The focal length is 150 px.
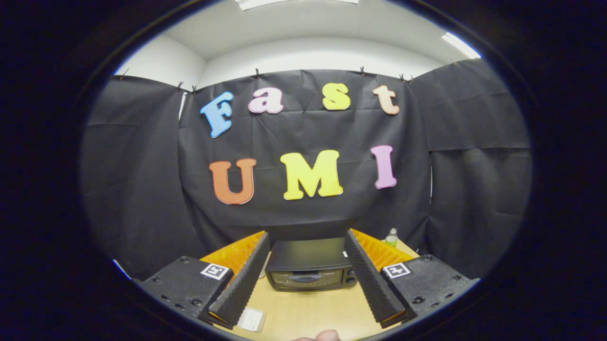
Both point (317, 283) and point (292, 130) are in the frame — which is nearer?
point (317, 283)

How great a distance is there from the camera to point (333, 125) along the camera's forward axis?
0.954 metres

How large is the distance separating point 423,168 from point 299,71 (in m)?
1.326

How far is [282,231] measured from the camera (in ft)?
2.840

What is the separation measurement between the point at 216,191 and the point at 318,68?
133.2 centimetres

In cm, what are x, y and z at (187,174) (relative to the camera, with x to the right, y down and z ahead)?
(-83.4, 1.4, 81.2)

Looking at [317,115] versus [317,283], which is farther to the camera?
[317,115]

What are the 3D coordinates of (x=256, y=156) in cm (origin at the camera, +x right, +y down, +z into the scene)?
(-32.0, -12.0, 90.8)

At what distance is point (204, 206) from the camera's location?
0.819 metres

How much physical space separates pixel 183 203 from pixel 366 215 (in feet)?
4.132

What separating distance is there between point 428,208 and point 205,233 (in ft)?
5.684

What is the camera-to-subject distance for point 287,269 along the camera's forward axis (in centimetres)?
41.9

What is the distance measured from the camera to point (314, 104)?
95.7 centimetres

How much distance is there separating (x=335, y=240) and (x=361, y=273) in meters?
0.603

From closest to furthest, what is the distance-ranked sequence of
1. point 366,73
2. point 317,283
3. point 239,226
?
point 317,283
point 239,226
point 366,73

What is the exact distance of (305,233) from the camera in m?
0.875

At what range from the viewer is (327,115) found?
3.138 ft

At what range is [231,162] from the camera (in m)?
0.888

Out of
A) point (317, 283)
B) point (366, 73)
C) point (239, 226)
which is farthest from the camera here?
point (366, 73)

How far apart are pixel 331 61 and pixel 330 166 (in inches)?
43.90

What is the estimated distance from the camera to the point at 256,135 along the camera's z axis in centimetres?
91.5

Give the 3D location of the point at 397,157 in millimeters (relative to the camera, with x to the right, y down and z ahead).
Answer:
(629, -124, 941)

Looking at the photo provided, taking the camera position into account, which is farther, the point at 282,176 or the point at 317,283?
the point at 282,176
